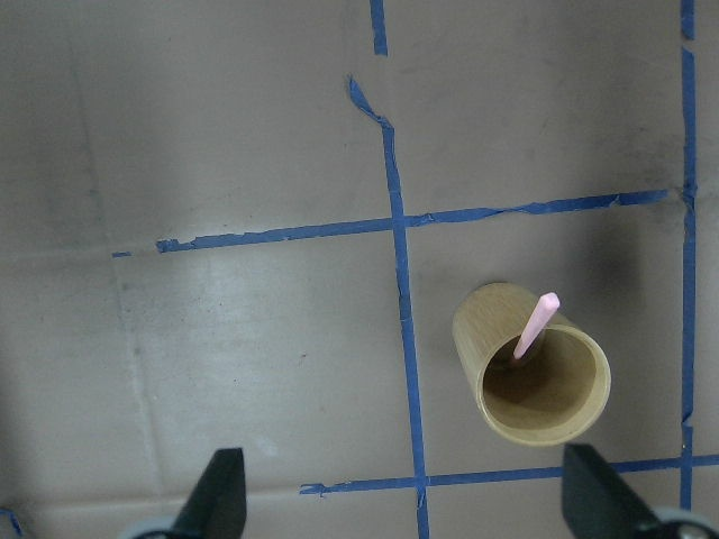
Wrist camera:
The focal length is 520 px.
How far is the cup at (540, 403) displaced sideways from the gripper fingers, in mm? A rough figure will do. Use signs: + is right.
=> +115
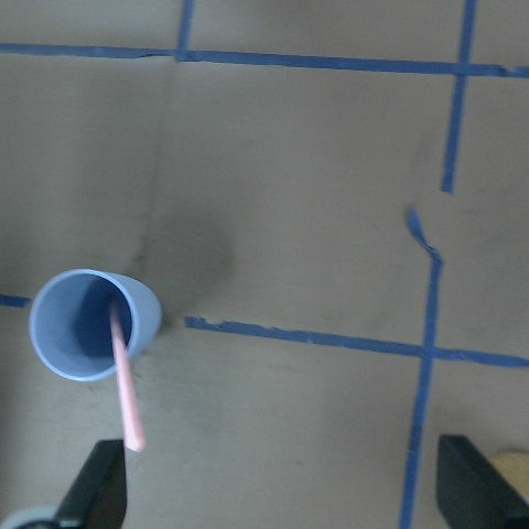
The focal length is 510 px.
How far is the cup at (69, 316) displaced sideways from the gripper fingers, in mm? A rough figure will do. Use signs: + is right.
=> -148
